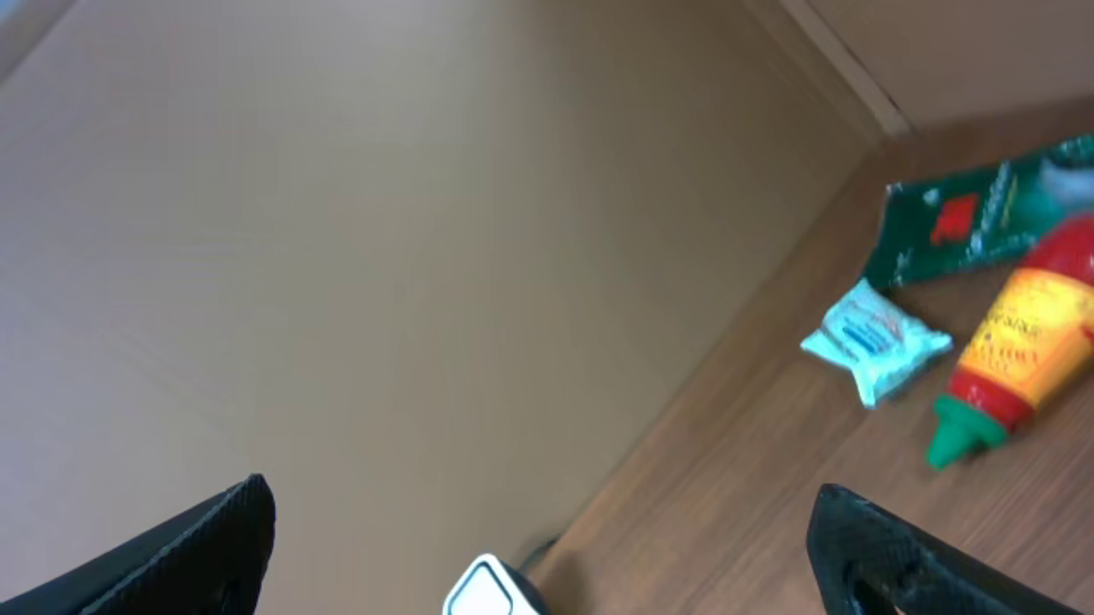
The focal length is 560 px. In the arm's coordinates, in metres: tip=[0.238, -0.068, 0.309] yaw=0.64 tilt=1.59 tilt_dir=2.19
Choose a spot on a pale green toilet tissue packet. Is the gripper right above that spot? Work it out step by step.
Pale green toilet tissue packet: pixel (872, 340)
Where the gripper would land: below the picture
Gap right in the picture ≈ 0.084 m
Gap up in the picture ≈ 0.335 m
Picture right, in the arm's axes = (cos(yaw), sin(yaw)) = (cos(0.64), sin(0.64)) = (0.802, 0.597)
Picture up, in the arm's axes = (-sin(yaw), cos(yaw)) = (-0.597, 0.802)
Move = gap right · picture right + gap up · picture up = 0.084 · (0.802, 0.597) + 0.335 · (-0.597, 0.802) = (-0.133, 0.319) m
Goal = tip + move = (0.238, -0.068) + (-0.133, 0.319) = (0.105, 0.251) m
Length of the move = √((-0.133)² + 0.319²) = 0.346 m
Lined up (within 0.02 m)? 0.346 ≥ 0.02, so no
